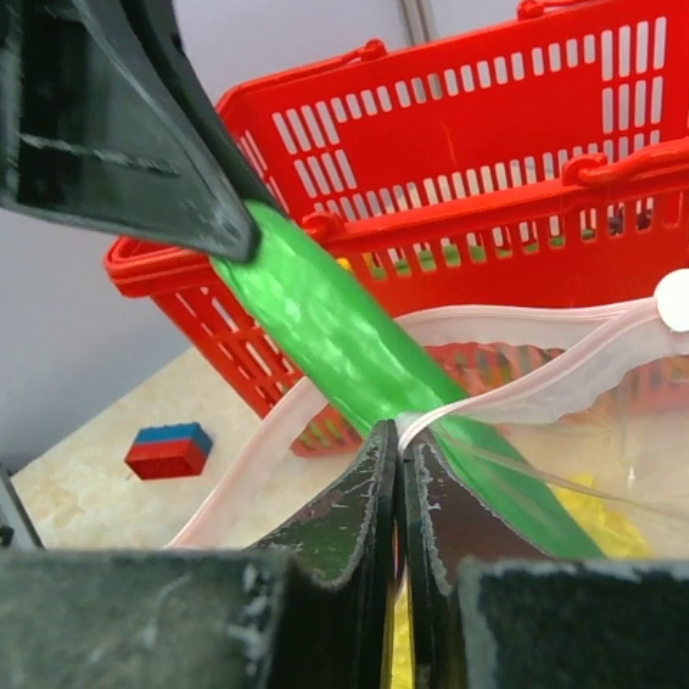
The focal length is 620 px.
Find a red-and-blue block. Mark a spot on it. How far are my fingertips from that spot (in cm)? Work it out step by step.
Where the fingertips would meet: pixel (402, 434), depth ~ 14.9 cm
Red-and-blue block: pixel (167, 455), depth ~ 55.8 cm
Ahead = object depth - fingertip depth = 55.8 - 14.9 = 40.9 cm
Right of the fingertips ~ -22.3 cm
Down from the fingertips ~ 7.6 cm
Total distance = sqrt(ahead**2 + right**2 + down**2) = sqrt(40.9**2 + (-22.3)**2 + 7.6**2) = 47.2 cm
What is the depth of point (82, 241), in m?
0.668
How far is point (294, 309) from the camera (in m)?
0.196
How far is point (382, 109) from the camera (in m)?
0.597
